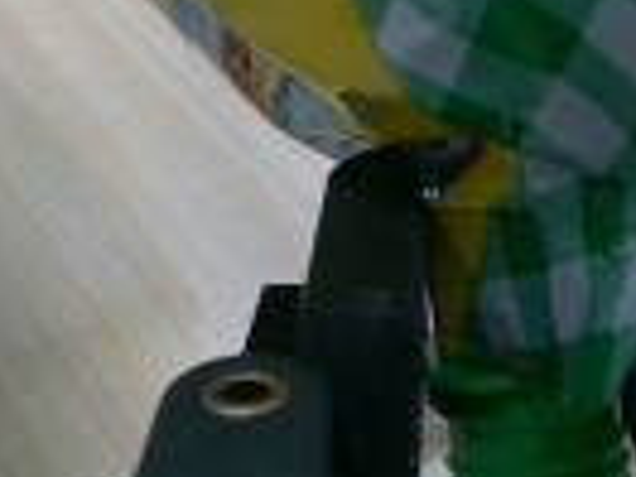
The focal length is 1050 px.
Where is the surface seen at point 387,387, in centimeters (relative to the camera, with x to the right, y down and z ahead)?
(0.5, 1.0, 7.5)

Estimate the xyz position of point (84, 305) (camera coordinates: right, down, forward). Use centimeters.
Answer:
(-5.4, 1.5, 25.3)

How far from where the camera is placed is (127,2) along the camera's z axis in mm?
336

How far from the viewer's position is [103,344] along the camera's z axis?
0.809ft

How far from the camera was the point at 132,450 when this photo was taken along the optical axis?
0.229 meters

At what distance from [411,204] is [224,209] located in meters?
0.195

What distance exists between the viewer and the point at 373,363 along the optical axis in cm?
7.4

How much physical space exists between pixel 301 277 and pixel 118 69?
3.62 inches

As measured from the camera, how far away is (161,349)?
248 mm

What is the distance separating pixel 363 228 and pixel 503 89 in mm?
21

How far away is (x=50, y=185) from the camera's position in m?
0.277

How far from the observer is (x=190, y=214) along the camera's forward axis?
0.279 meters

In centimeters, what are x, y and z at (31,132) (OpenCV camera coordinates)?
(-7.6, -2.9, 29.0)

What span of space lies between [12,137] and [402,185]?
0.216m

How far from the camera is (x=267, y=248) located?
27.4cm

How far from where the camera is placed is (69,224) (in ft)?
0.885

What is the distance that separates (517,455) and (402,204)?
0.078ft
